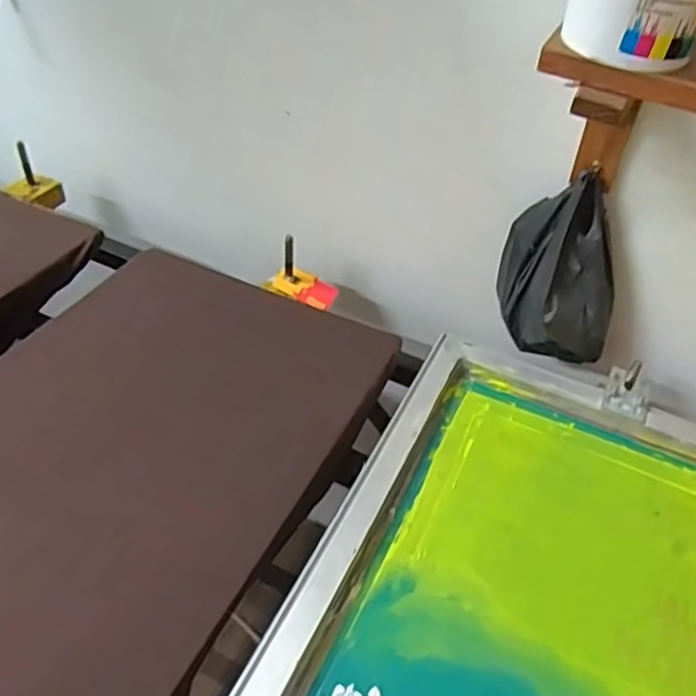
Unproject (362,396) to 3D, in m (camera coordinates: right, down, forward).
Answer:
(0.022, 0.051, 0.766)

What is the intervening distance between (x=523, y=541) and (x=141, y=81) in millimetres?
997

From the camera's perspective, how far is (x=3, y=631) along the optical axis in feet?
1.891

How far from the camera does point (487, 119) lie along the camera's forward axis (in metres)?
0.948

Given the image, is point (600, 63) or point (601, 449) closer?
point (600, 63)

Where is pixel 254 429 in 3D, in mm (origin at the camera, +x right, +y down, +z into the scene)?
(-89, 78, 675)

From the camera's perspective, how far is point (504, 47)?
88.7 centimetres

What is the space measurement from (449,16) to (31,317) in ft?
2.359

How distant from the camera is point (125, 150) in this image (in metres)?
1.226

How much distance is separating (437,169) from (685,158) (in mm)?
409

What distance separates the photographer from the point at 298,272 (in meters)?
0.973

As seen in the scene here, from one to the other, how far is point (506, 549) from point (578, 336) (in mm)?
279

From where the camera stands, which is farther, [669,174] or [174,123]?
[174,123]

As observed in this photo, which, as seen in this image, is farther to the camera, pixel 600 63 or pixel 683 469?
pixel 683 469

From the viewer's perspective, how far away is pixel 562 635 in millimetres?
592

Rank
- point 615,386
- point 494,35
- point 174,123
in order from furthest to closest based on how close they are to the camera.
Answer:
point 174,123 > point 494,35 > point 615,386

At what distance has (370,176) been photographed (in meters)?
1.065

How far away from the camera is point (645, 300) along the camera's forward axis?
0.826m

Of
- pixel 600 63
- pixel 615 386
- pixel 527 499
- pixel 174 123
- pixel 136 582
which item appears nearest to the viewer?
pixel 600 63

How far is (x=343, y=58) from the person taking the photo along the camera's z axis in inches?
38.90

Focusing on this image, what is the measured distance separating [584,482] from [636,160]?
14.45 inches

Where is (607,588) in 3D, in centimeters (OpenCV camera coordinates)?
(25.3, 22.7, 62.4)

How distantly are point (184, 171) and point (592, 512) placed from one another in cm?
90.1
